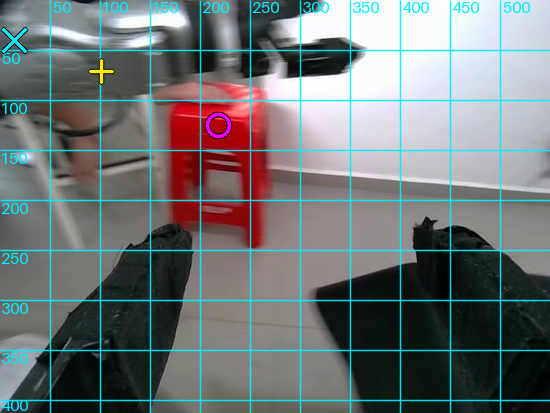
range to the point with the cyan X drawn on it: 0.200 m
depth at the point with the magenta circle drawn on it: 0.918 m
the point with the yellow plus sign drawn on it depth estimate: 0.222 m
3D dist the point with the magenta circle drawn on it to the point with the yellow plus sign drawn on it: 0.707 m
